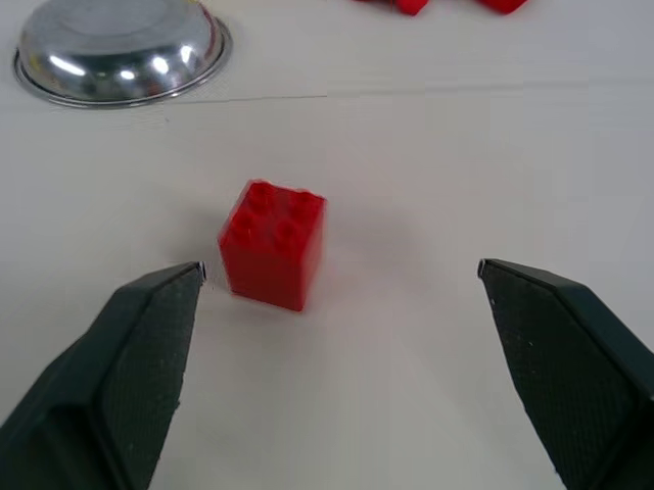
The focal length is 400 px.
(1) Compute the norm of the vector from the point at (239, 250) to the point at (264, 305). (Unit: cm) Roughly is fine. Just the number.
Solution: 3
(2) Tell me the distance from the viewpoint to the point at (30, 84). (Unit: cm) Roughly is fine. Just the number.
Solution: 26
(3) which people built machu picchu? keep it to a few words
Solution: the inca
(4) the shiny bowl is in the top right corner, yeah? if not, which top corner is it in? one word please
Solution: left
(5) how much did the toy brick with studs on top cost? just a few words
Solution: can't tell from a photo
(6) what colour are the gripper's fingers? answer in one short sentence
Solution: the gripper's fingers are black.
(7) What is the Euclidean distance between the red cube at (272, 245) and the point at (84, 350)? (Unit: cm) Roughly is fine. Just the number.
Solution: 9
(8) the depth at the point at (84, 350)? (Unit: cm) Roughly is fine. Just the number.
Solution: 6
